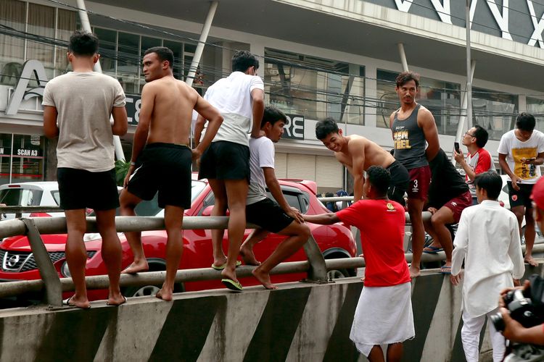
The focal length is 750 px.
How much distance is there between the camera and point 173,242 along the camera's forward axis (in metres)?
5.31

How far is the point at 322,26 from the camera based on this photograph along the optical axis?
3059 cm

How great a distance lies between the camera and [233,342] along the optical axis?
545 centimetres

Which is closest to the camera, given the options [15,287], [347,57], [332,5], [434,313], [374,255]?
[15,287]

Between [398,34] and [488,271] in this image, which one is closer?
[488,271]

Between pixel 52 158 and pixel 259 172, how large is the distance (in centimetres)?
2007

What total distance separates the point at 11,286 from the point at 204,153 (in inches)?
84.3

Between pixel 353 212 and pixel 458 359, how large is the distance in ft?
8.02

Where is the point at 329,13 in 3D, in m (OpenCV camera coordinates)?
(2.25, -6.55, 29.08)

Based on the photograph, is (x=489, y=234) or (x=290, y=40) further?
(x=290, y=40)

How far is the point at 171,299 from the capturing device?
5.07 meters

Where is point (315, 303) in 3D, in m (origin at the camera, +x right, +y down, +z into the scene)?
(0.36, 1.01, 6.11)

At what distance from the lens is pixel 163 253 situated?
24.9 ft

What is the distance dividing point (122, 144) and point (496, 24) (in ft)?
67.2

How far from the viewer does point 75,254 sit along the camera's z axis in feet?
15.4

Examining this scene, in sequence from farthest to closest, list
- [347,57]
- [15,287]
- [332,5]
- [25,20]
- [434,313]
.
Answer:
[347,57], [332,5], [25,20], [434,313], [15,287]

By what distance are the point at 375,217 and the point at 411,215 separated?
1554 millimetres

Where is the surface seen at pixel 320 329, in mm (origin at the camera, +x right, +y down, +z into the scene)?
(402, 1216, 6117)

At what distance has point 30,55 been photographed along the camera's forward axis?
24875 mm

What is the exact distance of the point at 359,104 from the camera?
34.3 m

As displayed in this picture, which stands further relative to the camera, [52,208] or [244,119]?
[52,208]

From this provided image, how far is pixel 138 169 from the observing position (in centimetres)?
546

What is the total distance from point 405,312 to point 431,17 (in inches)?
1196
